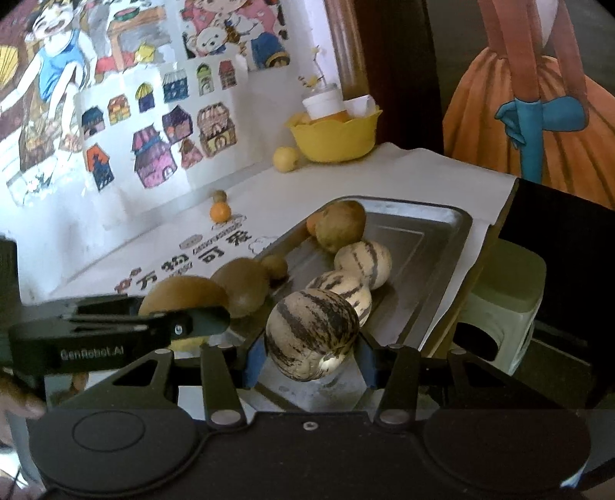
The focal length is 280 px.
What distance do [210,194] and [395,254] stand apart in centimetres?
41.2

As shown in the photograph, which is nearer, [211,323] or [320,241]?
[211,323]

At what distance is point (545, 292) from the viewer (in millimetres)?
673

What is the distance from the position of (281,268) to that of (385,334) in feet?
0.41

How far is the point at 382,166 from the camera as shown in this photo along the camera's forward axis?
1.714 ft

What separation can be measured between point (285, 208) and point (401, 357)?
386mm

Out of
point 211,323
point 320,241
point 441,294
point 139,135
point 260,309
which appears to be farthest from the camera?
point 139,135

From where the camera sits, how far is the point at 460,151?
693mm

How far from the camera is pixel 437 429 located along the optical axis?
49 millimetres

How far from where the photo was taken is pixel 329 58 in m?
0.57

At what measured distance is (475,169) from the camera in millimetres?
457

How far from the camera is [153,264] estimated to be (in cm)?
38.5

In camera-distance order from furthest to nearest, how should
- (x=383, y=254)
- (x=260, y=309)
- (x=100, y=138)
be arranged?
1. (x=100, y=138)
2. (x=260, y=309)
3. (x=383, y=254)

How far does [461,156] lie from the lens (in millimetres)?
702

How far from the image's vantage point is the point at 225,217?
44.1cm

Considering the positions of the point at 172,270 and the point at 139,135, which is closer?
the point at 172,270

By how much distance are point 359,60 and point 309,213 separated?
0.42m

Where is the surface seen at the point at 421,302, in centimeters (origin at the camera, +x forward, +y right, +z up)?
(23.3, 9.6, -3.2)

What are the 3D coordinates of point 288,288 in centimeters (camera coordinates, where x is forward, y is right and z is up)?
(29.2, -2.1, -2.4)

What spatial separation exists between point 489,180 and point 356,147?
0.875ft

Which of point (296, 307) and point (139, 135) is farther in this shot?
point (139, 135)

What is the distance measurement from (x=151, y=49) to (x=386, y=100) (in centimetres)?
55.4

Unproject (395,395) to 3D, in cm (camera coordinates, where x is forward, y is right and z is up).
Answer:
(6.4, 2.1, -3.2)
